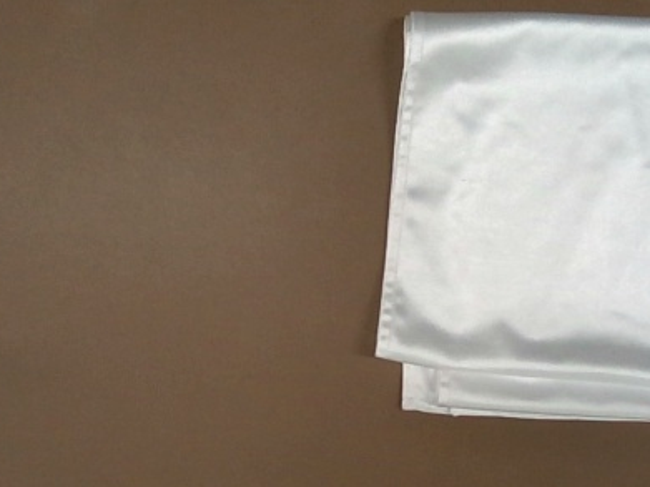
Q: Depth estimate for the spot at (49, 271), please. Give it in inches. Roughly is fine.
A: 24 in
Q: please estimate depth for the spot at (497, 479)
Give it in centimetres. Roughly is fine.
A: 58 cm
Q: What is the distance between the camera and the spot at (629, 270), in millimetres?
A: 573 mm
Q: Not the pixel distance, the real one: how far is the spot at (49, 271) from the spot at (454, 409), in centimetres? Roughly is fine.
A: 40 cm
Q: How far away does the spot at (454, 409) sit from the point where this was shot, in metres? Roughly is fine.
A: 0.58 m
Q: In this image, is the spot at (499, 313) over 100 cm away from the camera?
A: no
